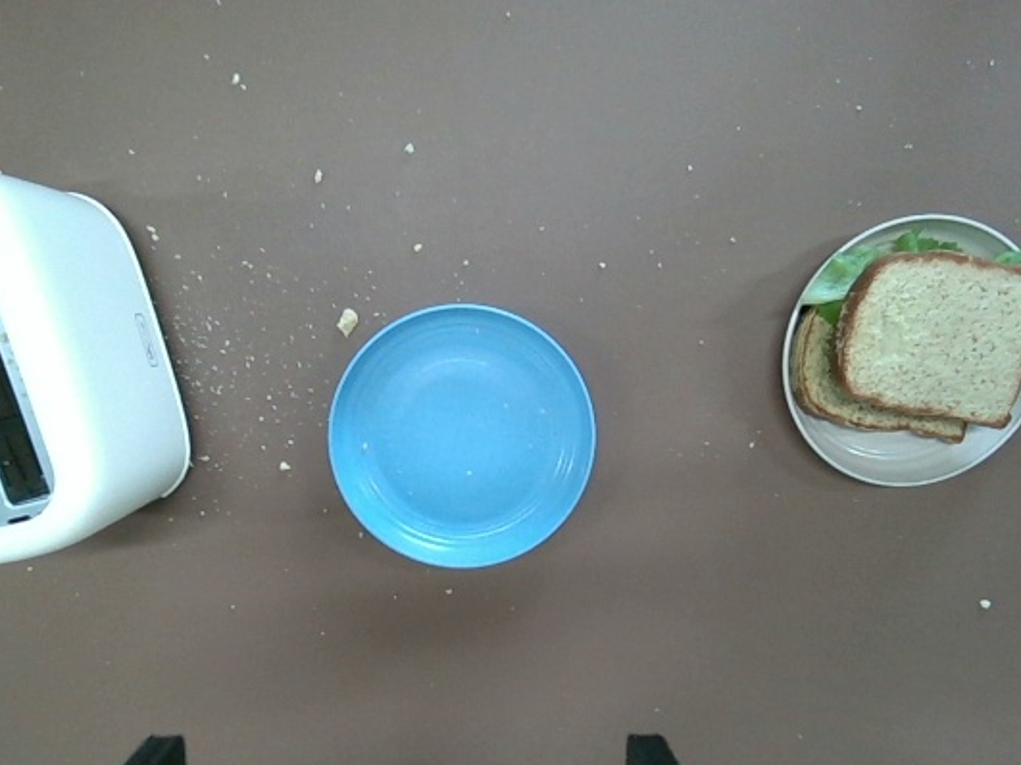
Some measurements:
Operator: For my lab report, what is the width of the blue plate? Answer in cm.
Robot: 19.7 centimetres
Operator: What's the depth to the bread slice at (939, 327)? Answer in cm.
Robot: 50.3 centimetres
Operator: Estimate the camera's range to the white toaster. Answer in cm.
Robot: 43.0 centimetres
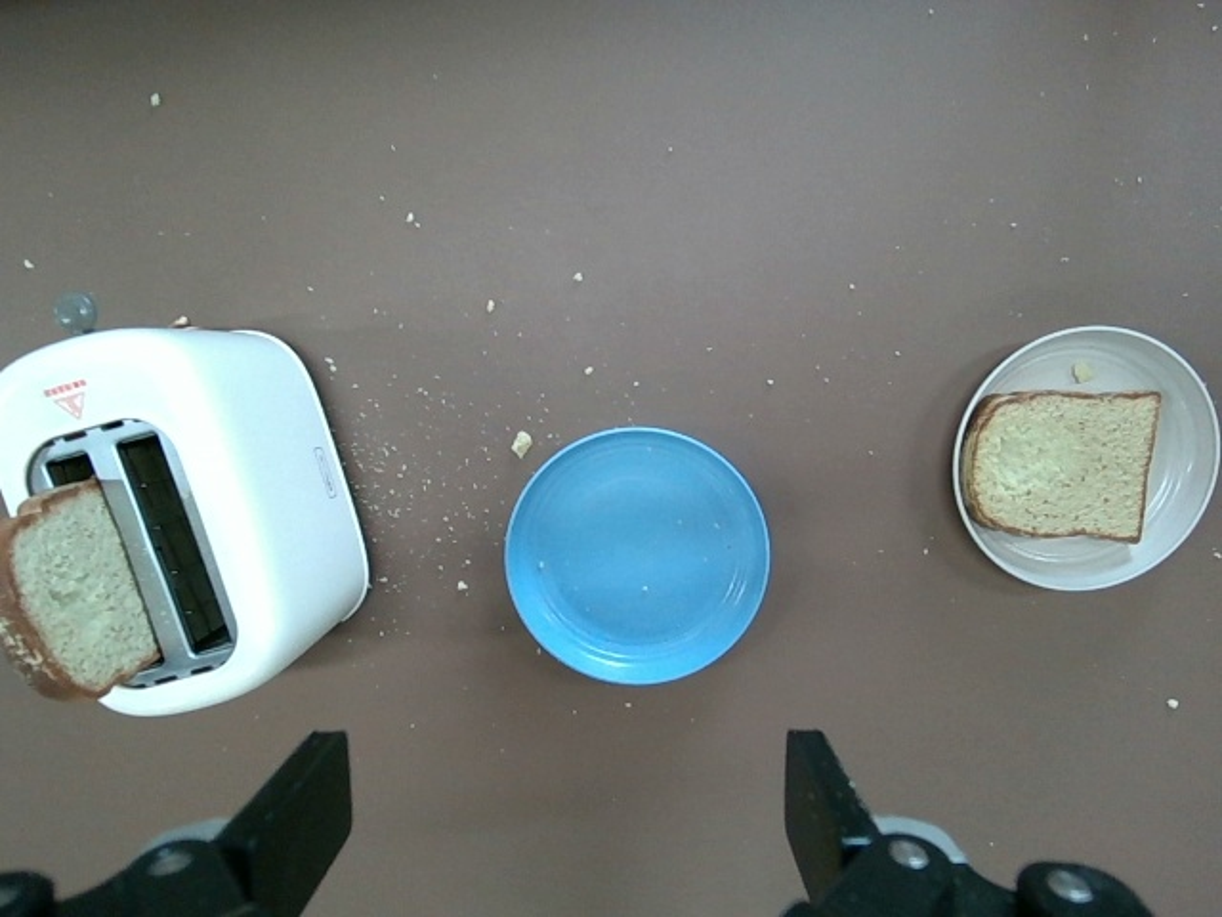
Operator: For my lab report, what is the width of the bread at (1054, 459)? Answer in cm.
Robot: 13.6 centimetres
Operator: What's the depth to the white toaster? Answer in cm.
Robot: 40.5 centimetres
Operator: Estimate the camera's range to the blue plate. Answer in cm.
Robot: 56.8 centimetres
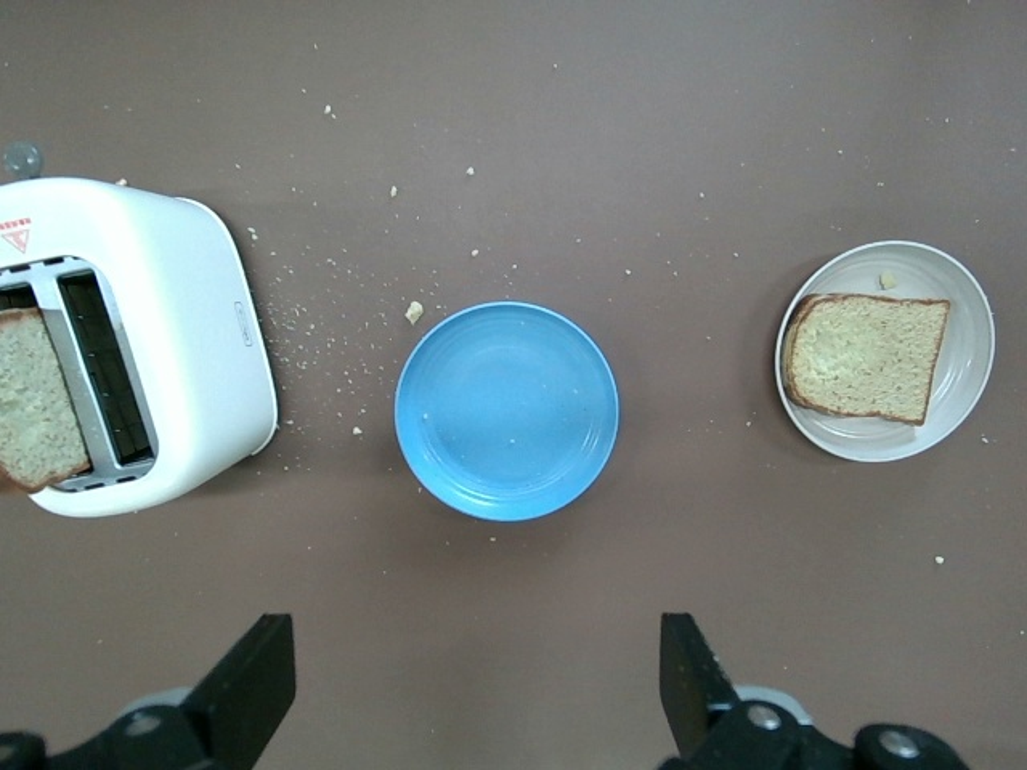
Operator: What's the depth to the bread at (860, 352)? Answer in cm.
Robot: 54.4 centimetres
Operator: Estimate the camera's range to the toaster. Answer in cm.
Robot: 39.1 centimetres
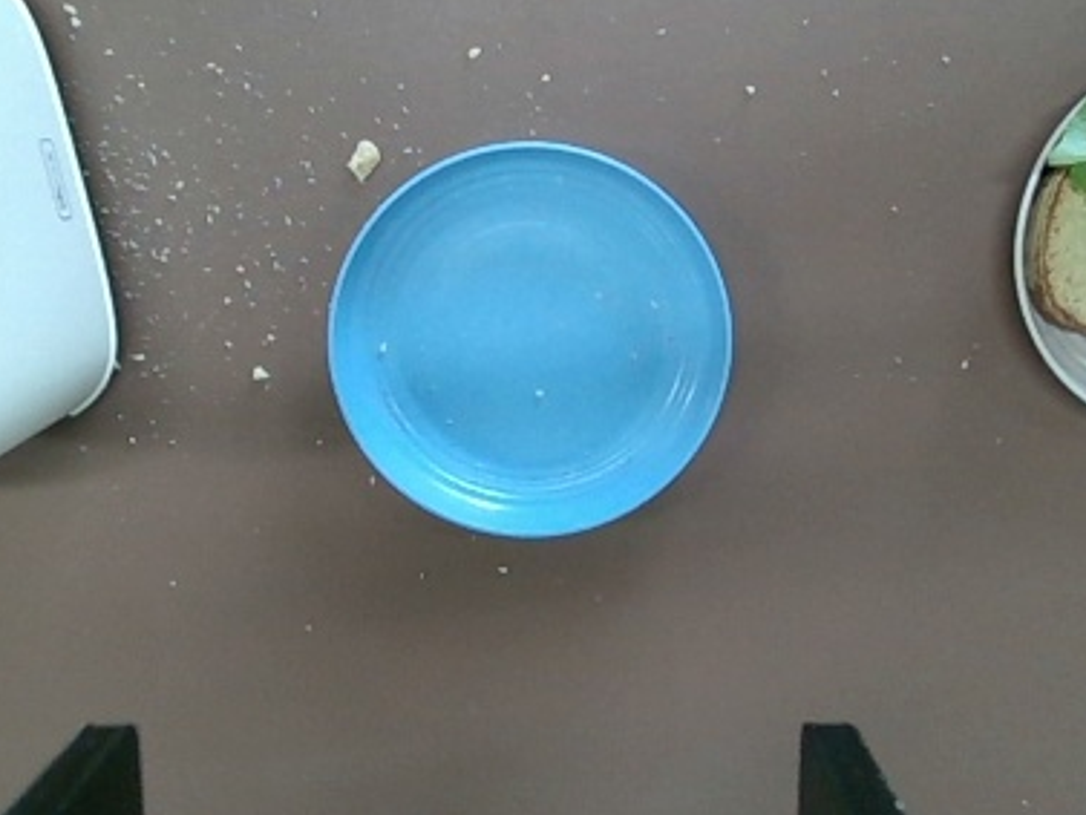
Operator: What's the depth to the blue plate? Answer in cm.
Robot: 56.4 centimetres
